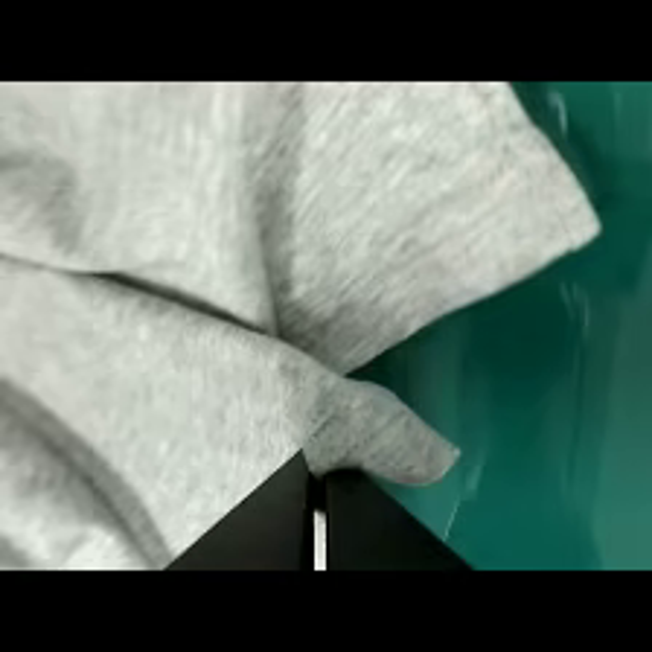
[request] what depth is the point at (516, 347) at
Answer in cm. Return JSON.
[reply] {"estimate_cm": 16.4}
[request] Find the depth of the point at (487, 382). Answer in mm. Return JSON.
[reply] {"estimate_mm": 171}
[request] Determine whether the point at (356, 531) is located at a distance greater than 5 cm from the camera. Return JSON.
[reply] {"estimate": true}
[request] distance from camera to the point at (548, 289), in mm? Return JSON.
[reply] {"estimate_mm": 154}
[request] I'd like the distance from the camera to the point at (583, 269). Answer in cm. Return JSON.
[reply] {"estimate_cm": 15.0}
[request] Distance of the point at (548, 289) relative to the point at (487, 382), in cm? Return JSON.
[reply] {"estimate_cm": 2.9}
